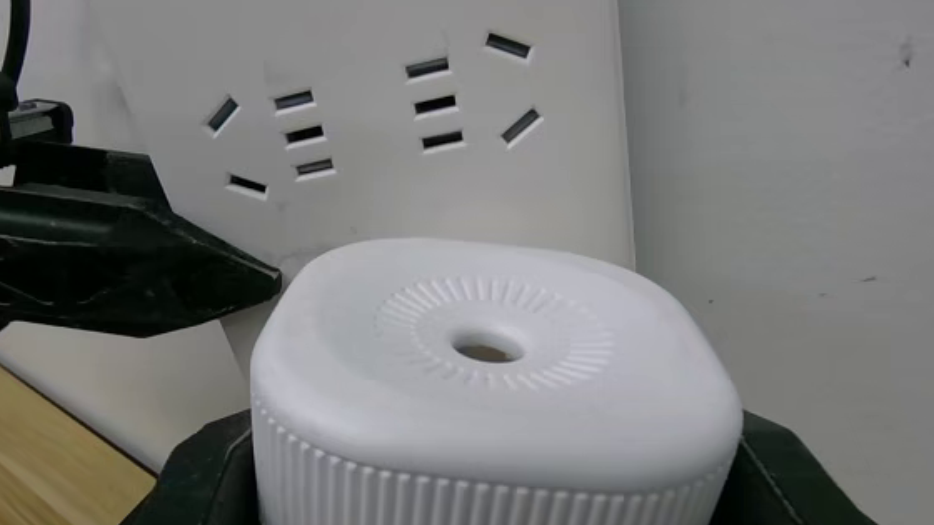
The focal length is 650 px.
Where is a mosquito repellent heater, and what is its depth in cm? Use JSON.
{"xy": [492, 437], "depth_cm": 6.2}
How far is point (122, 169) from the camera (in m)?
0.163
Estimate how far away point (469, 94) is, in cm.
11.0
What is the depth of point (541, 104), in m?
0.110
